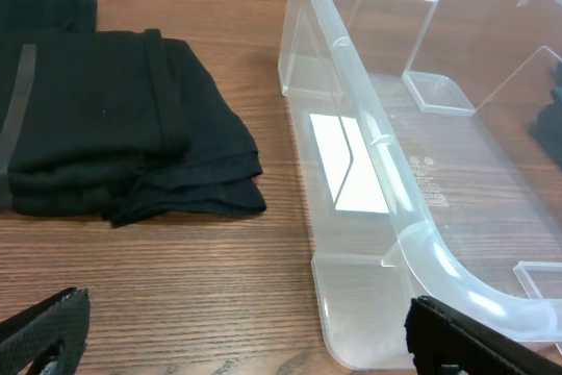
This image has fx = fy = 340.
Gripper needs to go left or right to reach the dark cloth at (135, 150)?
To grasp the dark cloth at (135, 150), the jaws have to slide left.
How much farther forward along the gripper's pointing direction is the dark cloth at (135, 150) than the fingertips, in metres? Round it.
Ignoring sideways offset, the dark cloth at (135, 150) is ahead of the fingertips along the gripper's axis by 0.14 m.
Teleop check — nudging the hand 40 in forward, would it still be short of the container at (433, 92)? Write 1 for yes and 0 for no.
0
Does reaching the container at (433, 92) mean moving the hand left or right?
Relative to my fingers, the container at (433, 92) is on my right.
